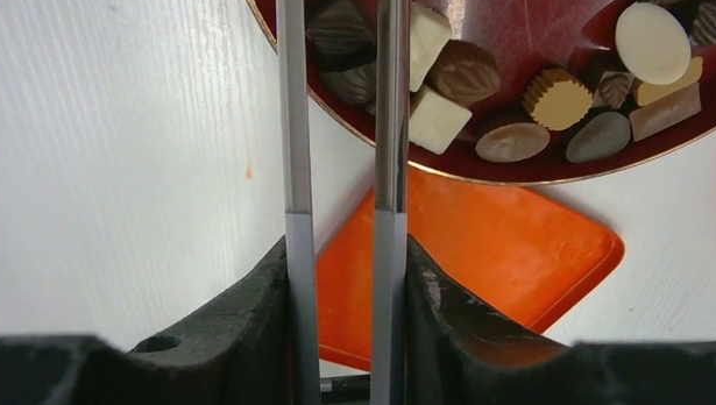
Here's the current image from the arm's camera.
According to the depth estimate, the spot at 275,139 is 26.1cm from the camera.
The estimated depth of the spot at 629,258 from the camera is 36.0cm.
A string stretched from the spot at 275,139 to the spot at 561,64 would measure 15.0cm.
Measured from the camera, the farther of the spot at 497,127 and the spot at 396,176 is the spot at 497,127.
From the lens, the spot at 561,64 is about 24.9cm away.
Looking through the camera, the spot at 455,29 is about 23.2cm away.
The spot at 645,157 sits 26.5cm from the camera.
